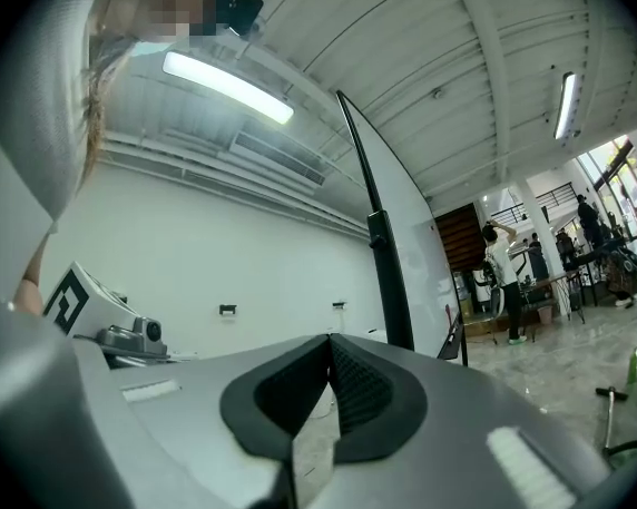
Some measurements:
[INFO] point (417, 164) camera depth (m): 2.1
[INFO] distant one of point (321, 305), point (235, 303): point (321, 305)
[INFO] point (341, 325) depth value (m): 2.6
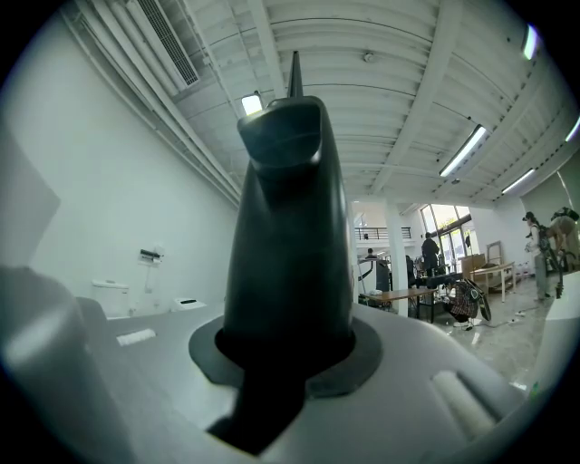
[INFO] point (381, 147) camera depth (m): 1.7
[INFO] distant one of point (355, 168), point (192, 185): point (355, 168)
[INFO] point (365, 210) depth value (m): 3.4
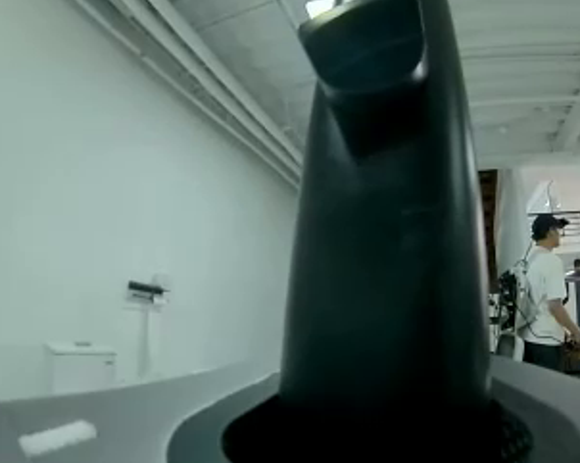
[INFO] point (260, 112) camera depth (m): 2.3
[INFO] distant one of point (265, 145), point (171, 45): point (265, 145)
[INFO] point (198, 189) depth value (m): 2.4
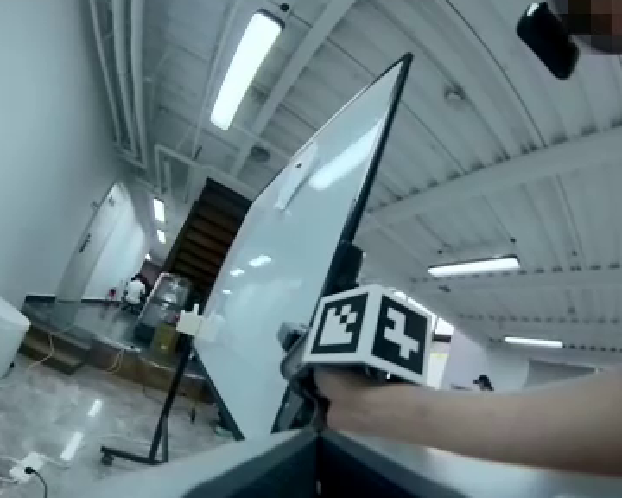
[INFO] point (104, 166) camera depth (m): 2.9
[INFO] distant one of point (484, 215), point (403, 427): point (484, 215)
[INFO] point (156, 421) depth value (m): 1.6
